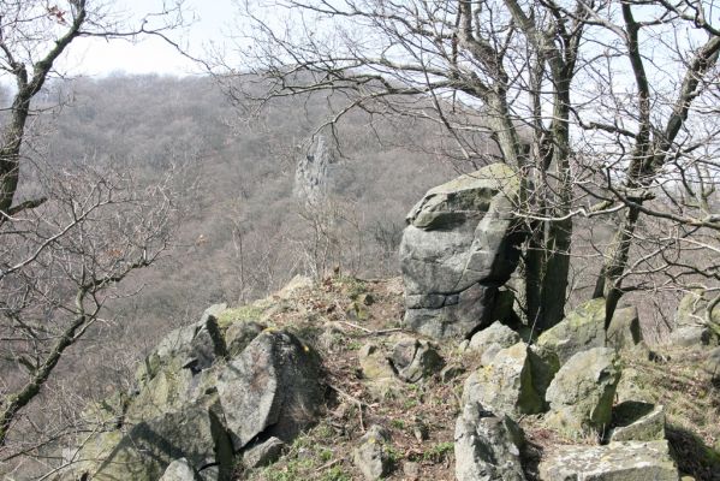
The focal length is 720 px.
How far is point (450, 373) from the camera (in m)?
6.95
